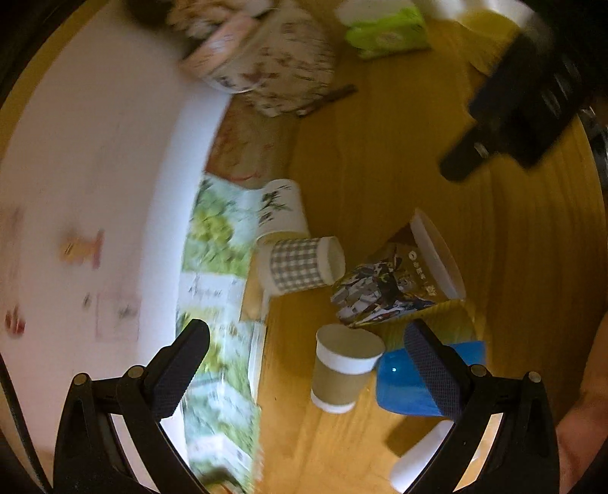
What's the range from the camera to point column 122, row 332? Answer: Looking through the camera, point column 122, row 332 is about 281 mm away.
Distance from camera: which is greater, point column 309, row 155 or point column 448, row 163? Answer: Of the two, point column 309, row 155 and point column 448, row 163, the farther is point column 309, row 155.
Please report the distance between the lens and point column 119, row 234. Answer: The camera sees point column 119, row 234 at a depth of 275 mm.
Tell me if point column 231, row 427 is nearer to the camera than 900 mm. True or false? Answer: true
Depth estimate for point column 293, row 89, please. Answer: Point column 293, row 89 is at a depth of 364 mm.
